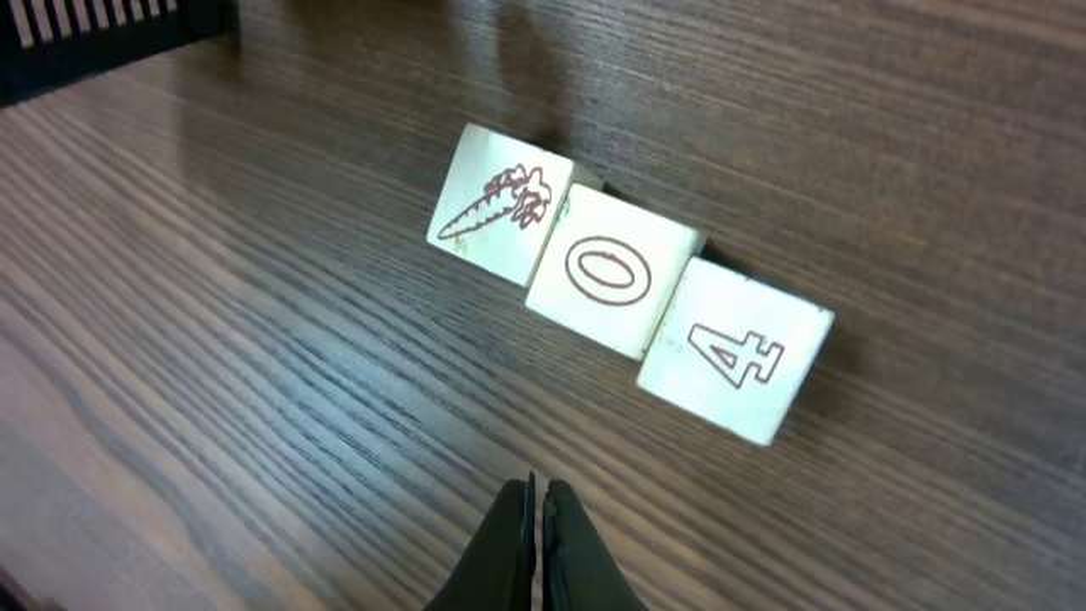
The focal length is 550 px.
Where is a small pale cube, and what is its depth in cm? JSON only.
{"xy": [511, 179], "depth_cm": 12.4}
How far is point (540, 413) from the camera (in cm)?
15.8
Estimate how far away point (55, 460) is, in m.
0.244
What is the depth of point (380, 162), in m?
0.172
